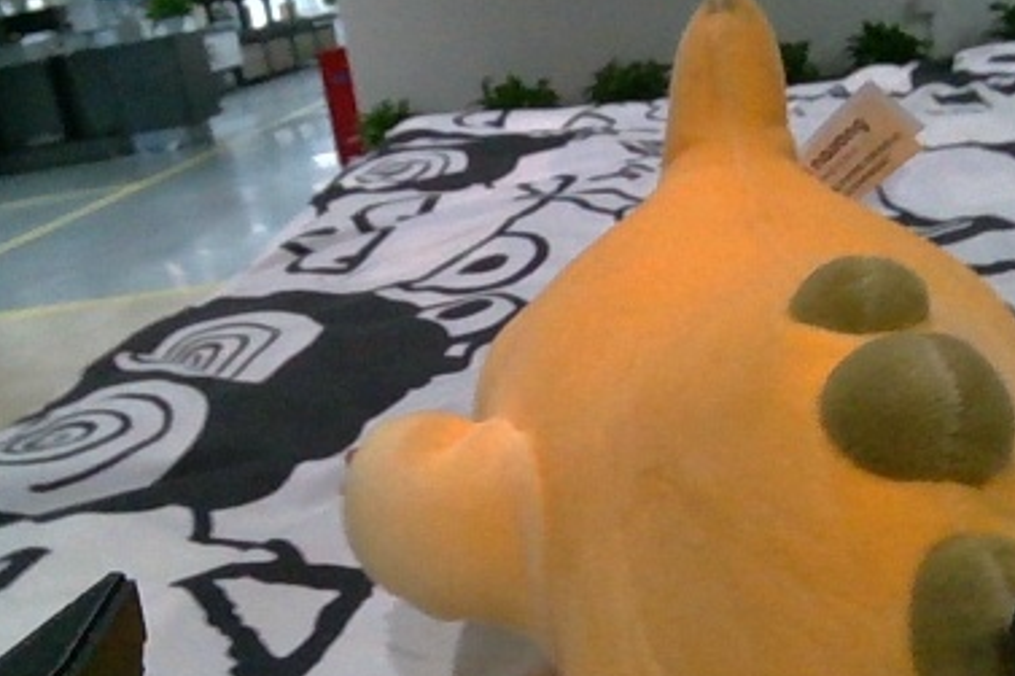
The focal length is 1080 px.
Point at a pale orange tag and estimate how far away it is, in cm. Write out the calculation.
Position in the image: (862, 141)
Opposite edges: (833, 114), (892, 173)
Span in pixels = sqrt((892 - 833)^2 + (173 - 114)^2) = 83 px
Physical span ≈ 2.3 cm
Depth = focal length * physical span / span in pixels = 1080 * 2.3 / 83 = 29.9 cm
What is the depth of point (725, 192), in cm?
23.1
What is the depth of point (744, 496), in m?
0.139
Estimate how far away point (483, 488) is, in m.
0.213
